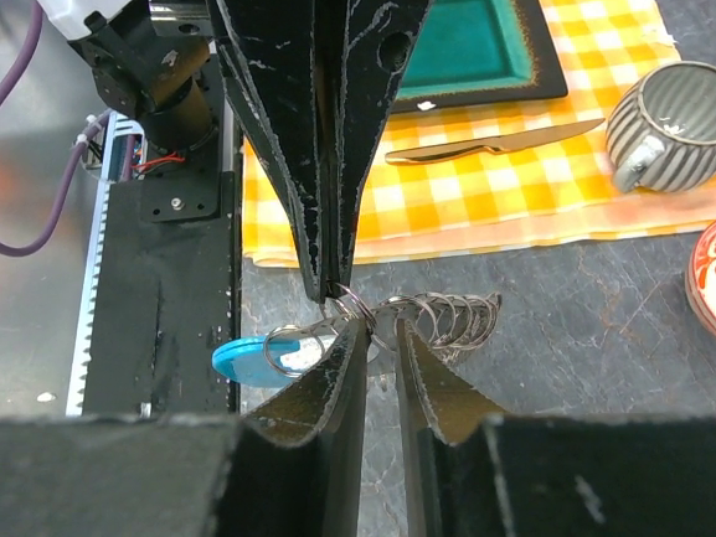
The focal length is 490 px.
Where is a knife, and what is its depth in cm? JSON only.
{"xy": [529, 139], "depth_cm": 45.8}
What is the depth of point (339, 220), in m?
0.134
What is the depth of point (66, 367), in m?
0.386
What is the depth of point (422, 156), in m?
0.453
